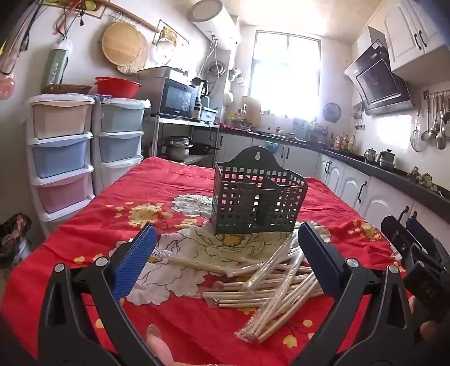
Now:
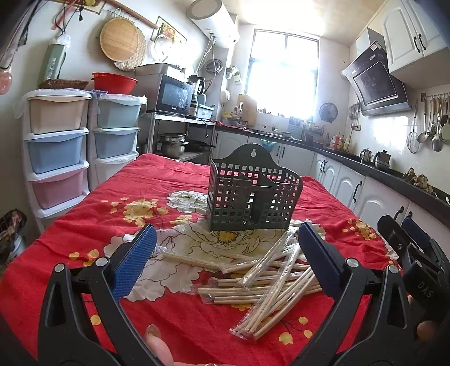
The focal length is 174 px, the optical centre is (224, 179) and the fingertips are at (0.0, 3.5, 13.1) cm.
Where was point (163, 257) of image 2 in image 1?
[168, 261]
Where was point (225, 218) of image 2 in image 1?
[231, 221]
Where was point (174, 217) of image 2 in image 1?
[179, 221]
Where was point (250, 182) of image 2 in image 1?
[254, 185]
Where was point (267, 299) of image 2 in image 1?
[271, 303]
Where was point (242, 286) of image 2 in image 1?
[247, 290]
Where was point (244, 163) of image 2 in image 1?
[249, 167]
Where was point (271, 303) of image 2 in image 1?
[276, 306]
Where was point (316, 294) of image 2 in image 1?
[321, 296]
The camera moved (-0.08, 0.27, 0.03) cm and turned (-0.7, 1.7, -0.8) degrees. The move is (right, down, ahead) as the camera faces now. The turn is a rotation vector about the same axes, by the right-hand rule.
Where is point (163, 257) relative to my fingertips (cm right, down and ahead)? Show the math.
Same point in image 1: (168, 261)
Lens distortion: too large to triangulate
Depth ≈ 22.2 cm
Right of the camera ≈ -8.8 cm
Down from the camera ≈ 11.2 cm
Offset = (right, down, depth) - fingertips = (-8.8, 11.2, 22.2) - (0.0, 3.5, 13.1) = (-8.8, 7.7, 9.1) cm
Would closing now pinch that exact spot? no
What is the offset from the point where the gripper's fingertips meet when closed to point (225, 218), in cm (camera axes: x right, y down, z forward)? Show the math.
Same point in image 1: (231, 221)
Lens distortion: small
Without the rotation = (231, 221) rotated by (0.7, -1.7, 0.8) degrees = (225, 219)
Shift in y = 219 - 218 = 1 px, too small to triangulate
Depth ≈ 30.9 cm
Right of the camera = (x - centre x) × depth / focal length = (225 - 224) × 30.9 / 174 = 0.2 cm
Down from the camera = (y - centre y) × depth / focal length = (218 - 179) × 30.9 / 174 = 6.9 cm
Offset = (right, down, depth) - fingertips = (0.2, 6.9, 30.9) - (0.0, 3.5, 13.1) = (0.2, 3.4, 17.8) cm
Would closing now pinch that exact spot? no
